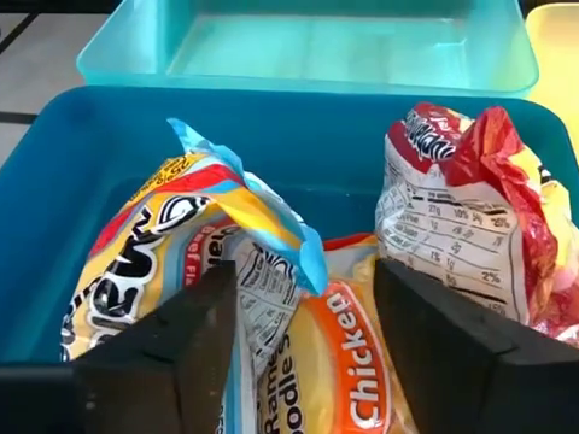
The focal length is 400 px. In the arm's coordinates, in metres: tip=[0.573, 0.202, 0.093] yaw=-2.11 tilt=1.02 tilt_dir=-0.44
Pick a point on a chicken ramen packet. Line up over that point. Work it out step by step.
Chicken ramen packet: at (204, 216)
Going straight down, the gripper lands at: (317, 296)
Error right in the picture ≈ -0.024 m
Error up in the picture ≈ 0.007 m
Picture right, in the arm's axes = (cos(yaw), sin(yaw)) = (cos(-2.11), sin(-2.11)) = (-0.513, -0.858)
Picture up, in the arm's axes = (-sin(yaw), cos(yaw)) = (0.858, -0.513)
Move = error right · picture right + error up · picture up = -0.024 · (-0.513, -0.858) + 0.007 · (0.858, -0.513) = (0.018, 0.017) m
Target = tip + move = (0.573, 0.202) + (0.018, 0.017) = (0.591, 0.219) m
Length of the move = √(0.018² + 0.017²) = 0.025 m
Lined up to begin with (within 0.02 m)? 0.025 ≥ 0.02, so no
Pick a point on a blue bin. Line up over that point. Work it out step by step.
Blue bin: at (416, 47)
Going straight down, the gripper lands at: (317, 296)
Error right in the picture ≈ 0.088 m
Error up in the picture ≈ 0.246 m
Picture right, in the arm's axes = (cos(yaw), sin(yaw)) = (cos(-2.11), sin(-2.11)) = (-0.513, -0.858)
Picture up, in the arm's axes = (-sin(yaw), cos(yaw)) = (0.858, -0.513)
Move = error right · picture right + error up · picture up = 0.088 · (-0.513, -0.858) + 0.246 · (0.858, -0.513) = (0.166, -0.202) m
Target = tip + move = (0.573, 0.202) + (0.166, -0.202) = (0.739, 0.000) m
Length of the move = √(0.166² + (-0.202)²) = 0.261 m
Lined up to begin with (within 0.02 m)? 0.261 ≥ 0.02, so no
